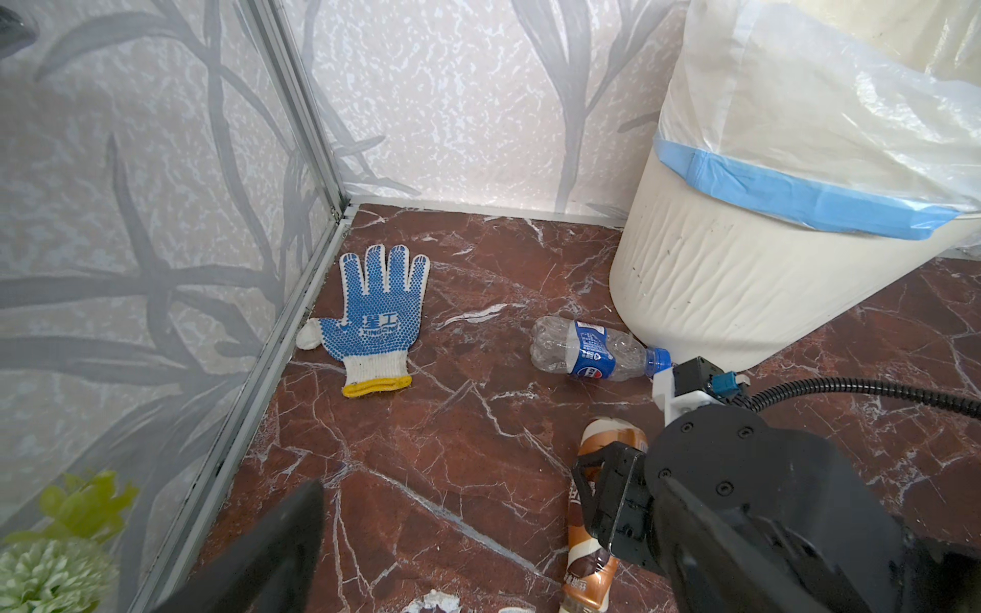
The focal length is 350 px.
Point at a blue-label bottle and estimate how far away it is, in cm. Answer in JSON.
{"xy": [589, 354], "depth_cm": 37.2}
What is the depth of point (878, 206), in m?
0.204
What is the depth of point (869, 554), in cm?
12.1
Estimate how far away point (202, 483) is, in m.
0.379
